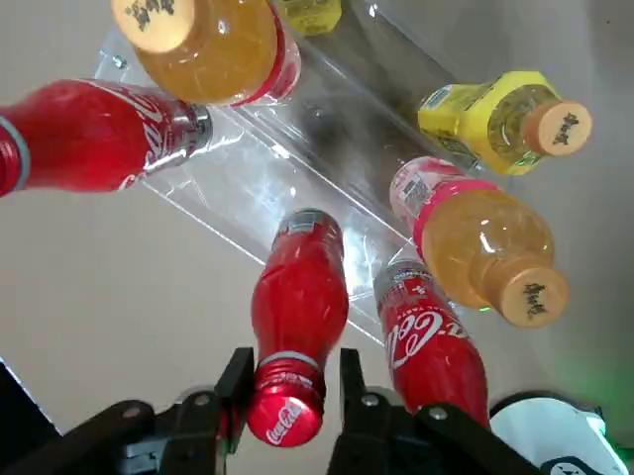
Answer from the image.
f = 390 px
Query: What distance is the spot at pixel (x=39, y=135) from the camera at?
A) 7.2 centimetres
B) 13.2 centimetres
Result: B
Query: Say the depth of the spot at pixel (x=536, y=350).
A) 51.0 centimetres
B) 111.6 centimetres
Result: A
Query: What's the spatial distance between the spot at pixel (x=609, y=370) and the spot at pixel (x=88, y=40)?
A) 164.8 centimetres
B) 75.4 centimetres
C) 360.3 centimetres
D) 787.7 centimetres
Result: B
Query: Please compare the spot at pixel (x=524, y=132) and the spot at pixel (x=609, y=370) and say which is nearer to the camera.
A) the spot at pixel (x=524, y=132)
B) the spot at pixel (x=609, y=370)
Result: A
Query: So how far is the spot at pixel (x=39, y=135) from the spot at pixel (x=536, y=350)?
A) 35.1 centimetres
B) 57.1 centimetres
C) 21.6 centimetres
D) 13.3 centimetres
Result: B
